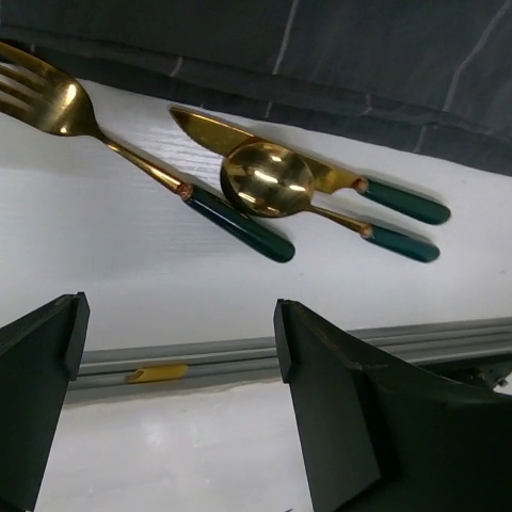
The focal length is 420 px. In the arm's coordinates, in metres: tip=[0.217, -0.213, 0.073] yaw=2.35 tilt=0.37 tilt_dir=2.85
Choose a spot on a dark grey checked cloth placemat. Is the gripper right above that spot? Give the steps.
Dark grey checked cloth placemat: pixel (433, 79)
Going straight down, the gripper lands at: (137, 205)
Gap right in the picture ≈ 0.138 m
Gap up in the picture ≈ 0.050 m
Picture right, in the arm's axes = (cos(yaw), sin(yaw)) = (cos(2.35), sin(2.35)) = (-0.703, 0.711)
Picture up, in the arm's axes = (-sin(yaw), cos(yaw)) = (-0.711, -0.703)
Move = gap right × picture right + gap up × picture up = 0.138 × (-0.703, 0.711) + 0.050 × (-0.711, -0.703) = (-0.133, 0.063) m
Target = tip + move = (0.217, -0.213) + (-0.133, 0.063) = (0.084, -0.150) m
Length of the move = √((-0.133)² + 0.063²) = 0.147 m
Lined up (within 0.02 m)? 0.147 ≥ 0.02, so no
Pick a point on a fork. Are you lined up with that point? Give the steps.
Fork: pixel (47, 100)
Going straight down, the gripper lands at: (137, 205)
Gap right in the picture ≈ -0.030 m
Gap up in the picture ≈ 0.054 m
Picture right, in the arm's axes = (cos(yaw), sin(yaw)) = (cos(2.35), sin(2.35)) = (-0.703, 0.711)
Picture up, in the arm's axes = (-sin(yaw), cos(yaw)) = (-0.711, -0.703)
Move = gap right × picture right + gap up × picture up = -0.030 × (-0.703, 0.711) + 0.054 × (-0.711, -0.703) = (-0.017, -0.059) m
Target = tip + move = (0.217, -0.213) + (-0.017, -0.059) = (0.200, -0.272) m
Length of the move = √((-0.017)² + (-0.059)²) = 0.061 m
Lined up (within 0.02 m)? 0.061 ≥ 0.02, so no
